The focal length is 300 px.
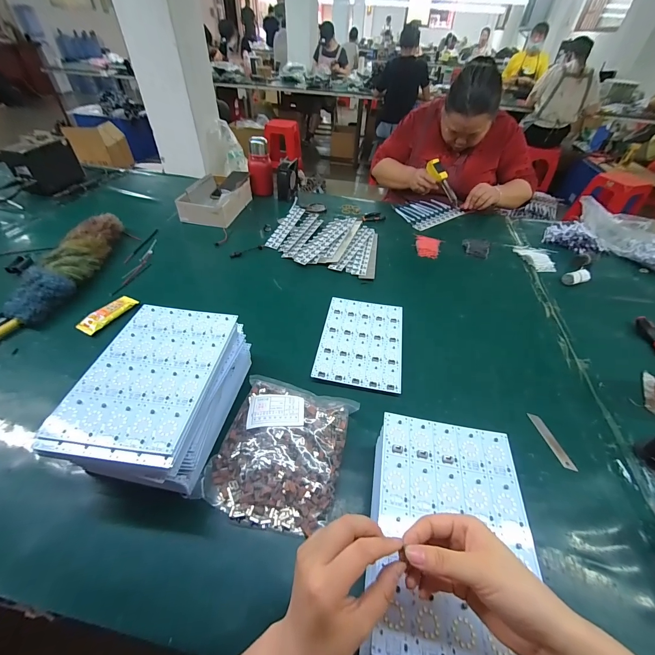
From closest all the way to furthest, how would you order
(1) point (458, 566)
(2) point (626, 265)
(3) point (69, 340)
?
(1) point (458, 566) → (3) point (69, 340) → (2) point (626, 265)

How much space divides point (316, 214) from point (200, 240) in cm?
37.3

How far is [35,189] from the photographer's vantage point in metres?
0.992

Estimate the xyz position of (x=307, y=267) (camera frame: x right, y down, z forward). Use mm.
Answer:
(-53, -161, 816)

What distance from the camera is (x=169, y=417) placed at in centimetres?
38.0

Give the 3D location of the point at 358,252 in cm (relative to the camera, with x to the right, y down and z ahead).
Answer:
(8.6, -21.2, 85.9)

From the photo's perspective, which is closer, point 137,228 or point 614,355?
point 614,355

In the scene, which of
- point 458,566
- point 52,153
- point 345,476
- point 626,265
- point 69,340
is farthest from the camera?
point 52,153

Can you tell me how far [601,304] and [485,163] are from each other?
66.7cm

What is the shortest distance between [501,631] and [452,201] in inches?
42.82

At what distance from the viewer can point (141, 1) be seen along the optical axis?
1.644 metres

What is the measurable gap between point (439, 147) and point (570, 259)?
24.11 inches

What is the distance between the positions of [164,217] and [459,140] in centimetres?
102.9

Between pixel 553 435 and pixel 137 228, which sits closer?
pixel 553 435

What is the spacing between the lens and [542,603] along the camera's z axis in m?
0.222

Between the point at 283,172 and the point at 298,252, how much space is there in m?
0.358

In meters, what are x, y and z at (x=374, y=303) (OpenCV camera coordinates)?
(0.111, -0.056, 0.715)

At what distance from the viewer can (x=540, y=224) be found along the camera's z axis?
1.014 meters

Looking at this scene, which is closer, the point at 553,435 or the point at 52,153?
the point at 553,435

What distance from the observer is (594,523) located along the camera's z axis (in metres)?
0.421

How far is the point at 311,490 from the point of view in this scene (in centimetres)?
41.5

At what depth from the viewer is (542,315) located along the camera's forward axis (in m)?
0.720

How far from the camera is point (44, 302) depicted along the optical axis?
63.2cm
